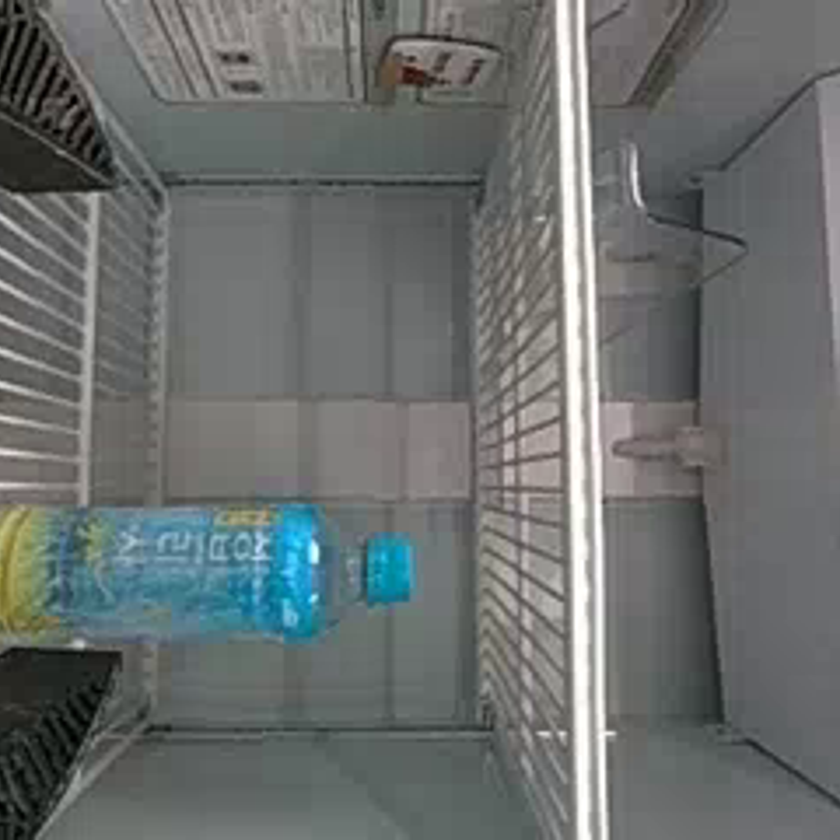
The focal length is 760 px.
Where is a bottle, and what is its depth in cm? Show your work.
Location: (75, 572)
Endpoints: (186, 510), (188, 639)
Size in pixels = √((188 - 186)² + (639 - 510)²) = 129 px
True size ≈ 6.0 cm
Depth = focal length · true size / size in pixels = 760 · 6.0 / 129 = 35.3 cm
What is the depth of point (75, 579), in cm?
34.5
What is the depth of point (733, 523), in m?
0.600
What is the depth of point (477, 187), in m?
0.656
